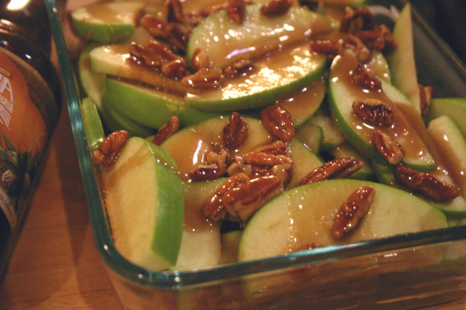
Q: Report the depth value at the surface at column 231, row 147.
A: roughly 25.0 centimetres
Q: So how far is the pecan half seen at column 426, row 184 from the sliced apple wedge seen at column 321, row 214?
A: roughly 4.8 centimetres
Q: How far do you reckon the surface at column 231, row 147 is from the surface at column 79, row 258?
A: roughly 7.9 centimetres
